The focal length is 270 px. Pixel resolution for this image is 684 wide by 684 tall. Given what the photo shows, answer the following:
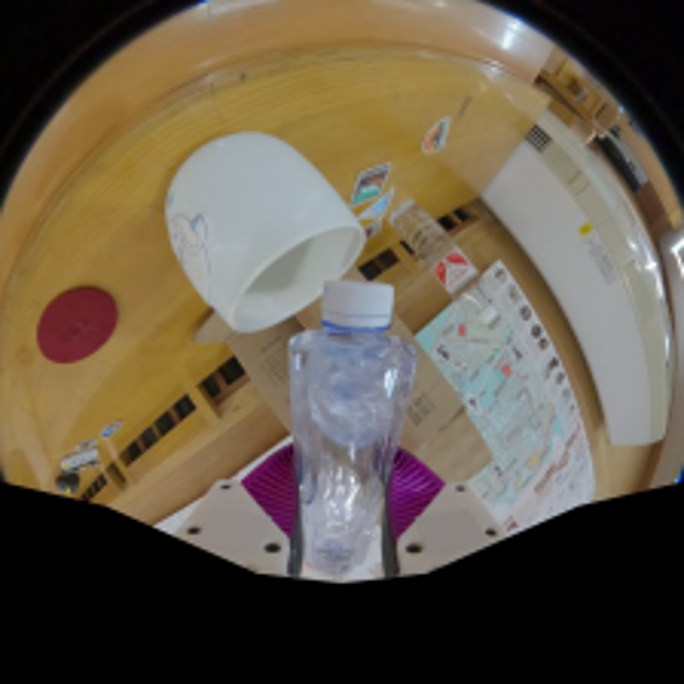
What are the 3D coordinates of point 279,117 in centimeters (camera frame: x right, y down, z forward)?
(-4.0, -14.2, 12.0)

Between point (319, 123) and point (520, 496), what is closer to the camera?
point (319, 123)

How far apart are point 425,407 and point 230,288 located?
310 mm

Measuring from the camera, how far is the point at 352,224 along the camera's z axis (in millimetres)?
112

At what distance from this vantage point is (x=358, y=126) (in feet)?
0.55

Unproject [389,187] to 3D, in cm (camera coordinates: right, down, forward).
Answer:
(6.1, -20.0, 30.5)

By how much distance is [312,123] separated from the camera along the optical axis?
0.463 ft

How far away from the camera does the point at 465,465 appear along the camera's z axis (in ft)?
1.12

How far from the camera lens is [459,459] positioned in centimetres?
34.2

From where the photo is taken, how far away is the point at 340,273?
6.54 inches

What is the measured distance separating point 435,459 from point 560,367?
2.007 ft

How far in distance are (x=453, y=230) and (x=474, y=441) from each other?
58.2 centimetres

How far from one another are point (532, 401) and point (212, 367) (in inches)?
31.32

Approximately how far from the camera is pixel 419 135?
0.725 feet

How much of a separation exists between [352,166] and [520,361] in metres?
0.65

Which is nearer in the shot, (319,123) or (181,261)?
(181,261)

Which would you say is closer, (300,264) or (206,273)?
(206,273)

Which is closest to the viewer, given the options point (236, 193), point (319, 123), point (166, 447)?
point (236, 193)

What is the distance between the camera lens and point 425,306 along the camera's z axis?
0.61 meters

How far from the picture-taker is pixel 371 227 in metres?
0.39

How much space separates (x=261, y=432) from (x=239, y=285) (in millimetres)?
493

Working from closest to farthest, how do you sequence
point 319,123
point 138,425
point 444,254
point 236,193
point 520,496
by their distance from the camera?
1. point 236,193
2. point 319,123
3. point 444,254
4. point 138,425
5. point 520,496

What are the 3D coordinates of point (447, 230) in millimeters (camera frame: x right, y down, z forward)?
(298, -314, 672)
